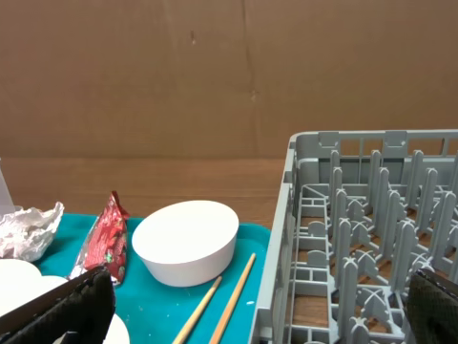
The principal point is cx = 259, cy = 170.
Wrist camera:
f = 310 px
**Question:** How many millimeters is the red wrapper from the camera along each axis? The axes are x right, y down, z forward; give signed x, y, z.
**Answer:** [-175, 87, 348]

